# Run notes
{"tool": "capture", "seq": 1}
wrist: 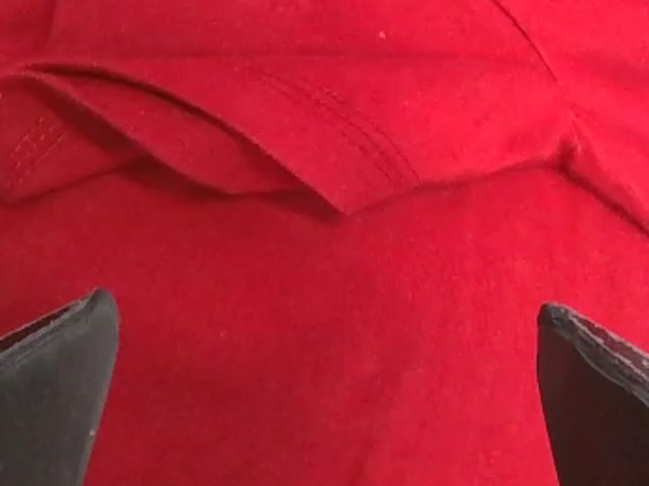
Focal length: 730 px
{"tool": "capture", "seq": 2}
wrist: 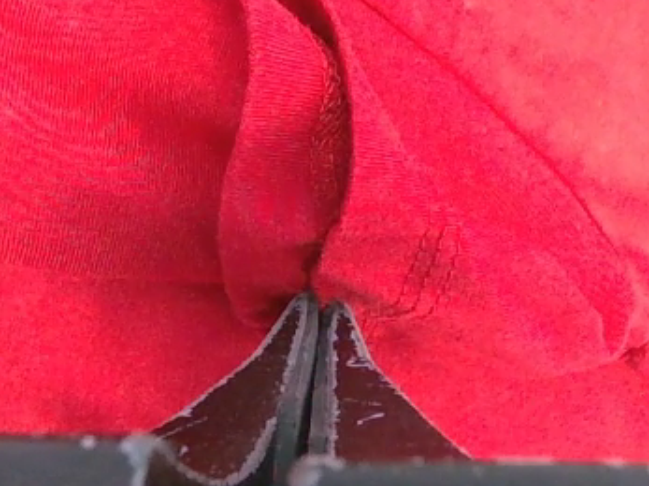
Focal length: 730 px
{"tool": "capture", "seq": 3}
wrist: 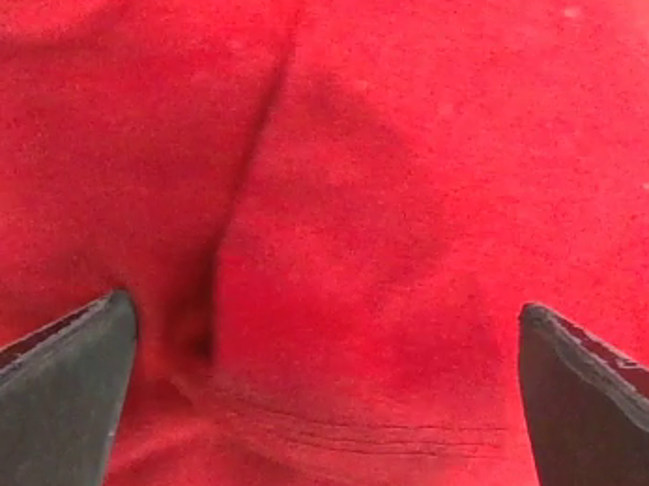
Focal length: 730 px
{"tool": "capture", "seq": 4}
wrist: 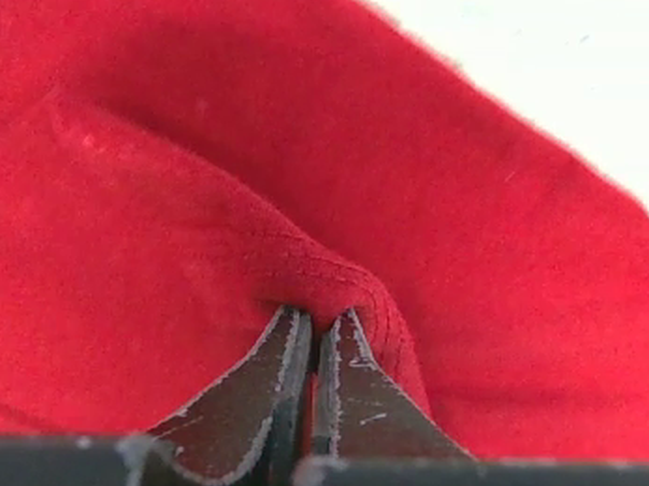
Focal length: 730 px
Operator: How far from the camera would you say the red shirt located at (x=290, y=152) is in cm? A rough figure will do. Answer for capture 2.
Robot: The camera is 15cm from the red shirt located at (x=290, y=152).
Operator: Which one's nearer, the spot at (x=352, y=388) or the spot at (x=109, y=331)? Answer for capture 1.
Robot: The spot at (x=109, y=331), I think.
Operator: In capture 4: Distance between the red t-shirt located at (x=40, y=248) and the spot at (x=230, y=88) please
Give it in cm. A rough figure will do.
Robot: ~7cm
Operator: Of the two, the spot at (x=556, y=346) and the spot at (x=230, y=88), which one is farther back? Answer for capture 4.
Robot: The spot at (x=556, y=346).
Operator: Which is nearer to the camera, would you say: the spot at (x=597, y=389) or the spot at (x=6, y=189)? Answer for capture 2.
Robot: The spot at (x=6, y=189), it seems.
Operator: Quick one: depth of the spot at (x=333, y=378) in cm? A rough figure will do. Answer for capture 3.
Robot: 17cm from the camera.
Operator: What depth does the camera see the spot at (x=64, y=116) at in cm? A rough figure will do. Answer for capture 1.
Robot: 18cm, roughly.
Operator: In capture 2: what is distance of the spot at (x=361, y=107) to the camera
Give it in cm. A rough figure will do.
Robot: Depth: 15cm.
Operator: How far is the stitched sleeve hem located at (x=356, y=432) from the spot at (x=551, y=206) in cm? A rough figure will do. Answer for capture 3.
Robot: Just about 7cm.
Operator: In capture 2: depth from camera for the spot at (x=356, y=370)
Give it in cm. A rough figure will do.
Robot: It's 10cm away.
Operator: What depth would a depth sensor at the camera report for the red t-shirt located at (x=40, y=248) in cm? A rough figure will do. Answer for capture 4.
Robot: Its depth is about 21cm.
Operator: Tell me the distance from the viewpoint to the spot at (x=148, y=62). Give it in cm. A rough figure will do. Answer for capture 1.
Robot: Depth: 18cm.
